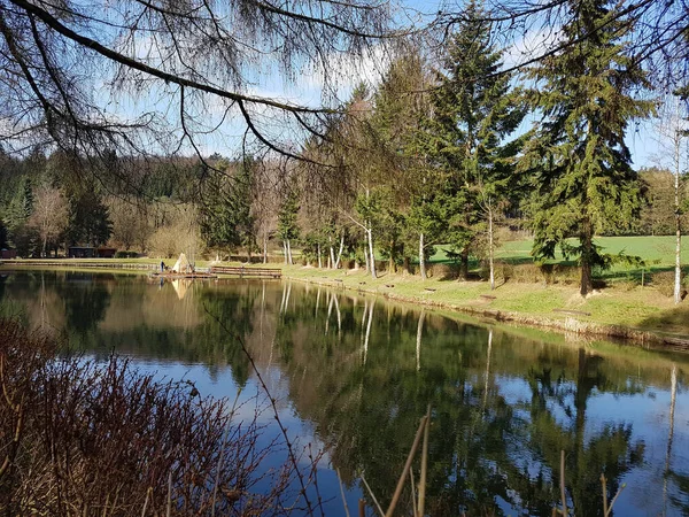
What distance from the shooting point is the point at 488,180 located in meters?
23.9

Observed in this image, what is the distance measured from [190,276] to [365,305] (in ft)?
66.5

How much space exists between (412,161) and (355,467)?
4.48 meters

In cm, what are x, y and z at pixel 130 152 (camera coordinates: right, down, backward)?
(-140, -69, -355)

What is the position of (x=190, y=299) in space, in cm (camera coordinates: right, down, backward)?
(-717, 189, -2530)

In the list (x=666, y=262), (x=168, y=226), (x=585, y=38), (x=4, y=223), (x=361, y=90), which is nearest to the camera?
(x=585, y=38)

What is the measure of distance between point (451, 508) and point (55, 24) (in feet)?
18.0

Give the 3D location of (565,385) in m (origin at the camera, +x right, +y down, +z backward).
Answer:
(4.40, 2.52, -10.84)

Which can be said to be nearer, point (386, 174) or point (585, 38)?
point (585, 38)

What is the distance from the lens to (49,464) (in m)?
2.37

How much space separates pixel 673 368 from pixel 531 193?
1333 cm

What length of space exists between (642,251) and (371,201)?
1343 inches

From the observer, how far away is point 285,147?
3.30 m

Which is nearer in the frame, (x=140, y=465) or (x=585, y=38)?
(x=585, y=38)

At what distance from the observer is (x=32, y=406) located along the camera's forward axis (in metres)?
2.94

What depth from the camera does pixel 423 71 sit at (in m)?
3.10

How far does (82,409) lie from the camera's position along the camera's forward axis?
4.65 metres

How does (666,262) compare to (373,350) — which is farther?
(666,262)

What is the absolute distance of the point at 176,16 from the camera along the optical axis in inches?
127

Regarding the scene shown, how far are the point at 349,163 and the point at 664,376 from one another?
35.9 ft

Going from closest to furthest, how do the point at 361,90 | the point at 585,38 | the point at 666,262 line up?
the point at 585,38 < the point at 361,90 < the point at 666,262

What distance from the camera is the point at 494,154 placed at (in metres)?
24.4

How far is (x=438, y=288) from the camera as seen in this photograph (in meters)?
25.9
